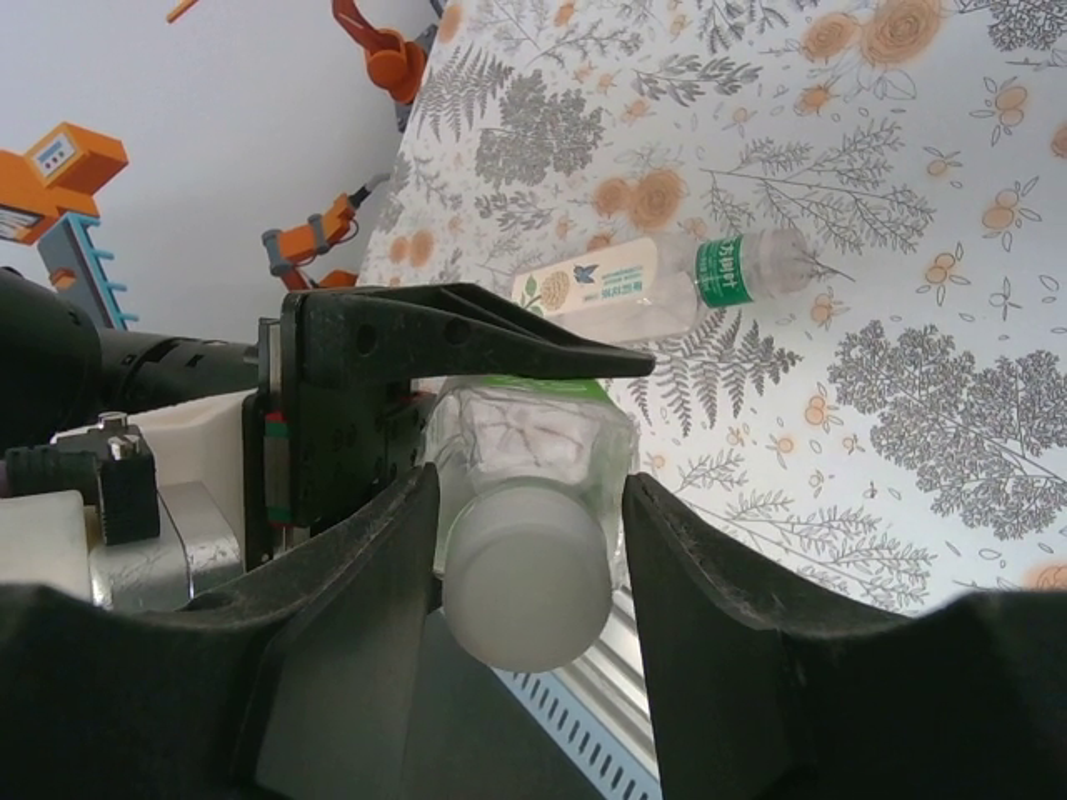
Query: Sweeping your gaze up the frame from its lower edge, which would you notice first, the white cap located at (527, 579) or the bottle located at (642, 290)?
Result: The white cap.
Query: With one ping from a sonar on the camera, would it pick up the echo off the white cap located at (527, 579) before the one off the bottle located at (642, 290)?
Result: Yes.
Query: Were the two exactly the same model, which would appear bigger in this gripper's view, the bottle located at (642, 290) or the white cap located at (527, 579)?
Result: The white cap.
